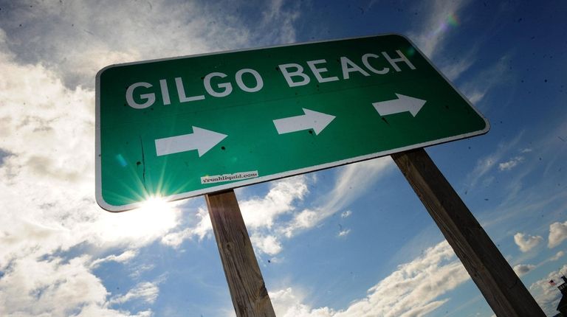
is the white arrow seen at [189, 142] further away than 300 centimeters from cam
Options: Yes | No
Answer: No
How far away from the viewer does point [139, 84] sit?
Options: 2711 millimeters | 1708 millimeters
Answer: 1708 millimeters
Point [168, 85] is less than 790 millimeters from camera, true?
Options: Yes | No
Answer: No
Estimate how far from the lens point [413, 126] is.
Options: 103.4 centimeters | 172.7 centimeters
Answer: 172.7 centimeters
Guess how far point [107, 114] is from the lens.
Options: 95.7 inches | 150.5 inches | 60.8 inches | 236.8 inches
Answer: 60.8 inches
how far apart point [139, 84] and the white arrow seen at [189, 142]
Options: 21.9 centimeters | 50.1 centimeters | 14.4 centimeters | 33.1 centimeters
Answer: 50.1 centimeters
